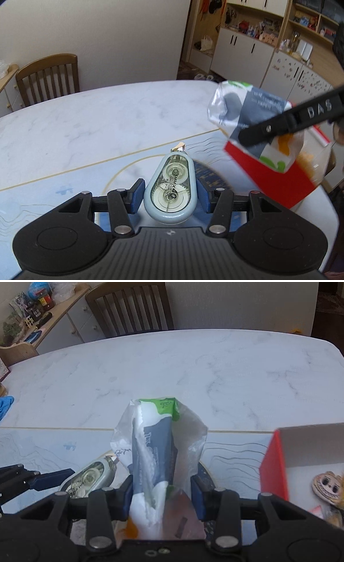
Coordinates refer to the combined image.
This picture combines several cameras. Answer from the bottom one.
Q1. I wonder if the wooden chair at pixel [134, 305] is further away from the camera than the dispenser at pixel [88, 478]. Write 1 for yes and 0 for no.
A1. 1

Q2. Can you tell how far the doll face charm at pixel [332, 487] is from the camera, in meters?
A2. Around 0.215 m

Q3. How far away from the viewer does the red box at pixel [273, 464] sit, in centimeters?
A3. Around 21.5 cm

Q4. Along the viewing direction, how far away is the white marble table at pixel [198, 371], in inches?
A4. Around 16.6 in

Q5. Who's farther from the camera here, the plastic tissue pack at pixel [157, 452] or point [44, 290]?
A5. Point [44, 290]

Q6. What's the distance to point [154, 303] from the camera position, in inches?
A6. Around 39.3 in

